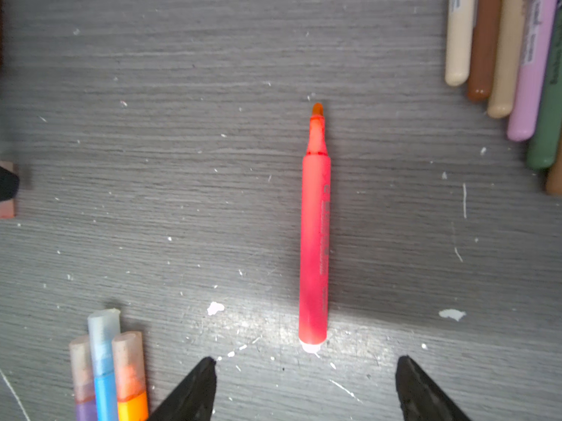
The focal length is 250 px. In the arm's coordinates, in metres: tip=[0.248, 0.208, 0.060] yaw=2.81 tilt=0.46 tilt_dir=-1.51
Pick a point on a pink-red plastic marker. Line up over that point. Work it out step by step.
Pink-red plastic marker: at (317, 162)
Where the gripper would land: (327, 325)
Gap right in the image ≈ -0.005 m
Gap up in the image ≈ 0.080 m
Image right, in the arm's axes = (cos(yaw), sin(yaw)) = (cos(2.81), sin(2.81)) = (-0.946, 0.326)
Image up, in the arm's axes = (-sin(yaw), cos(yaw)) = (-0.326, -0.946)
Move = gap right · image right + gap up · image up = -0.005 · (-0.946, 0.326) + 0.080 · (-0.326, -0.946) = (-0.021, -0.077) m
New position = tip + move = (0.248, 0.208) + (-0.021, -0.077) = (0.227, 0.131) m
Distance to move = √((-0.021)² + (-0.077)²) = 0.080 m
Lined up to begin with (within 0.02 m)? 0.080 ≥ 0.02, so no
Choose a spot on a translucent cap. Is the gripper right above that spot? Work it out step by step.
Translucent cap: at (128, 356)
Where the gripper would land: (327, 325)
Gap right in the image ≈ -0.125 m
Gap up in the image ≈ -0.028 m
Image right, in the arm's axes = (cos(yaw), sin(yaw)) = (cos(2.81), sin(2.81)) = (-0.946, 0.326)
Image up, in the arm's axes = (-sin(yaw), cos(yaw)) = (-0.326, -0.946)
Move = gap right · image right + gap up · image up = -0.125 · (-0.946, 0.326) + (-0.028) · (-0.326, -0.946) = (0.127, -0.014) m
New position = tip + move = (0.248, 0.208) + (0.127, -0.014) = (0.375, 0.194) m
Distance to move = √(0.127² + (-0.014)²) = 0.128 m
Lined up (within 0.02 m)? 0.128 ≥ 0.02, so no
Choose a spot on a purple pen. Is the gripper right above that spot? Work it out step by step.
Purple pen: at (527, 75)
Where the gripper would land: (327, 325)
Gap right in the image ≈ 0.089 m
Gap up in the image ≈ 0.113 m
Image right, in the arm's axes = (cos(yaw), sin(yaw)) = (cos(2.81), sin(2.81)) = (-0.946, 0.326)
Image up, in the arm's axes = (-sin(yaw), cos(yaw)) = (-0.326, -0.946)
Move = gap right · image right + gap up · image up = 0.089 · (-0.946, 0.326) + 0.113 · (-0.326, -0.946) = (-0.121, -0.078) m
New position = tip + move = (0.248, 0.208) + (-0.121, -0.078) = (0.127, 0.130) m
Distance to move = √((-0.121)² + (-0.078)²) = 0.144 m
Lined up (within 0.02 m)? 0.144 ≥ 0.02, so no
